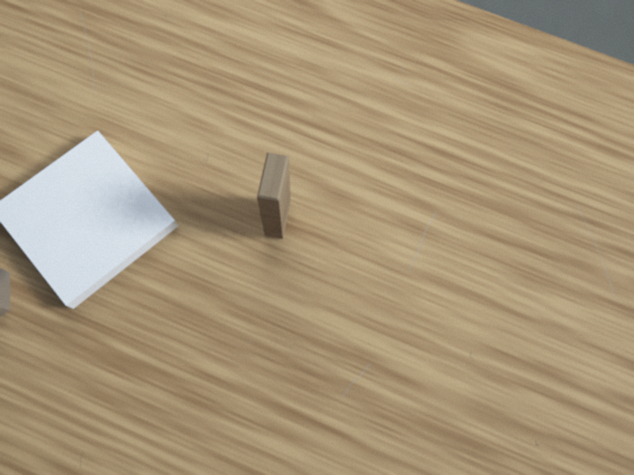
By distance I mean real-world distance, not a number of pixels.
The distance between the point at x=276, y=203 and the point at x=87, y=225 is 102 mm.
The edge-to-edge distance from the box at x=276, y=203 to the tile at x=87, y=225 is 43 mm.
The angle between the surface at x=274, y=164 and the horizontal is 0 degrees.
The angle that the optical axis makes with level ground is 74 degrees.
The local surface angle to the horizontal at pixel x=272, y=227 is 90 degrees.
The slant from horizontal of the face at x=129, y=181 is 0 degrees.
